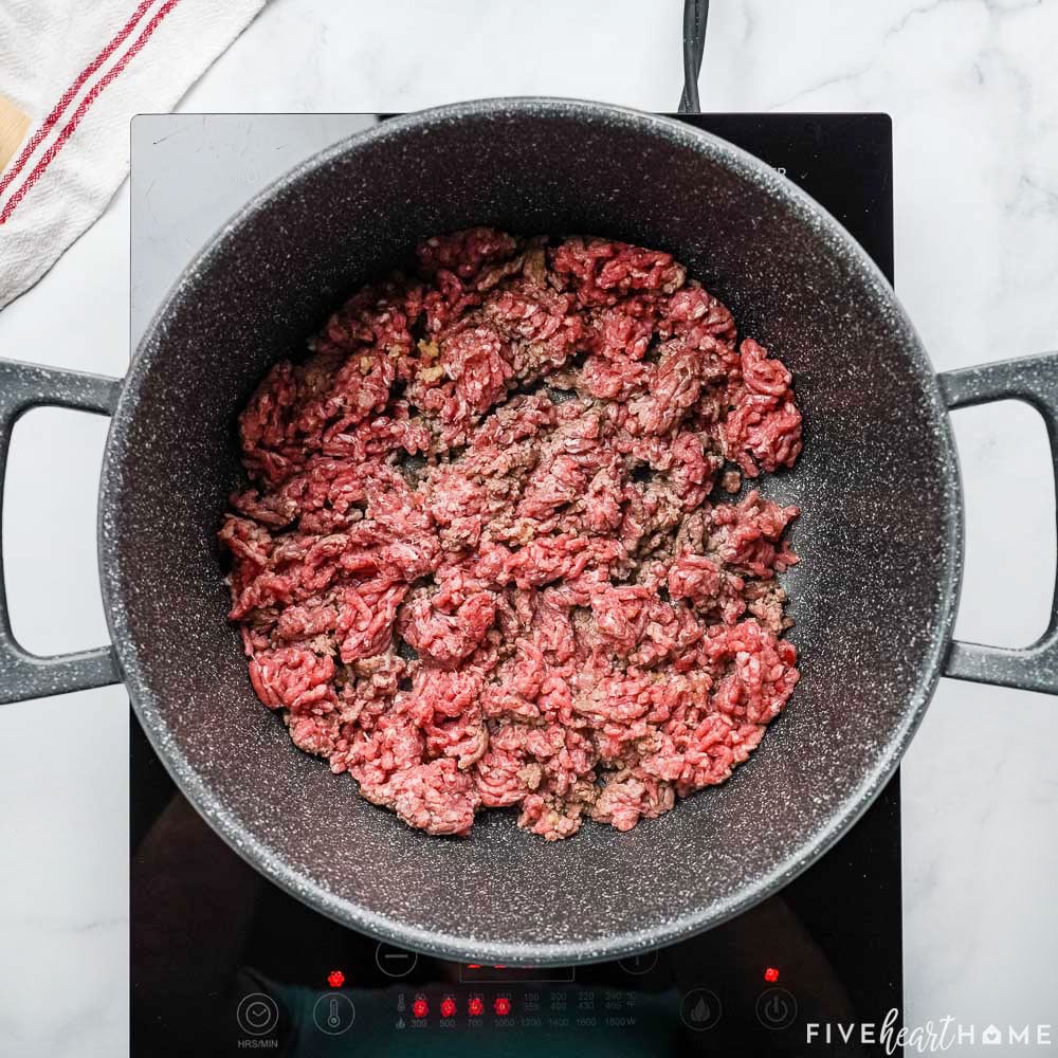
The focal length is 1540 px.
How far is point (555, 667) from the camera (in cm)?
54.7
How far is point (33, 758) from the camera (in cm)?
59.4
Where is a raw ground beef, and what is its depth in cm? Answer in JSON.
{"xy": [521, 537], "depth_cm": 54.4}
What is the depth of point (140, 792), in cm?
54.3
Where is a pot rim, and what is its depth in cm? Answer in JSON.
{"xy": [454, 941], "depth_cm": 47.4}
